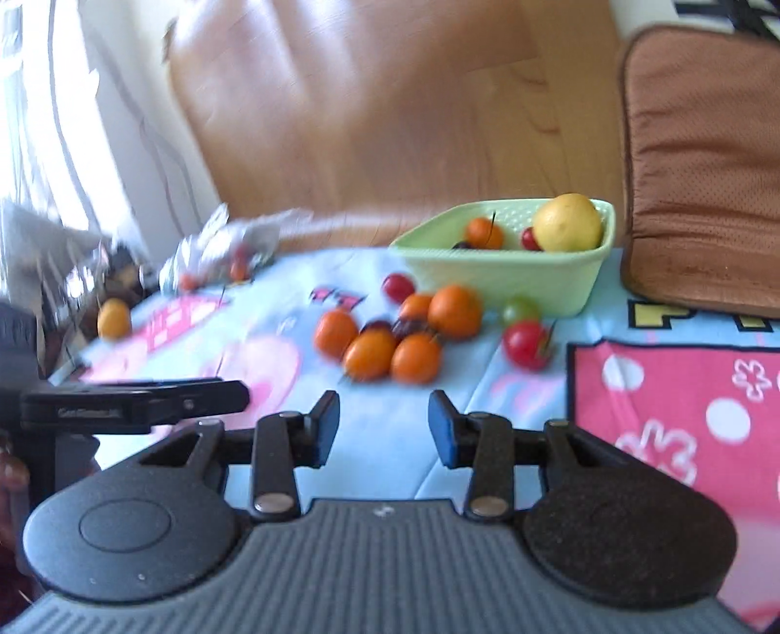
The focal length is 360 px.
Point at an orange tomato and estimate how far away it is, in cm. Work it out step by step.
Position in the image: (456, 307)
Opposite edges: (429, 307), (482, 317)
Apparent span = sqrt((482 - 429)^2 + (317 - 307)^2) = 54 px
Physical span ≈ 3.6 cm
Depth = focal length * physical span / apparent span = 360 * 3.6 / 54 = 24.0 cm
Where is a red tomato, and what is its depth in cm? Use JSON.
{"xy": [526, 340], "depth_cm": 18.9}
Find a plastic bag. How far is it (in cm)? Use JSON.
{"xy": [228, 251], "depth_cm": 52.5}
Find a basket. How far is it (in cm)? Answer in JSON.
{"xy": [559, 280], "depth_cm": 20.8}
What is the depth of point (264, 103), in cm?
48.9
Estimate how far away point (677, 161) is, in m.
0.240
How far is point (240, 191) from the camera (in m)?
0.655
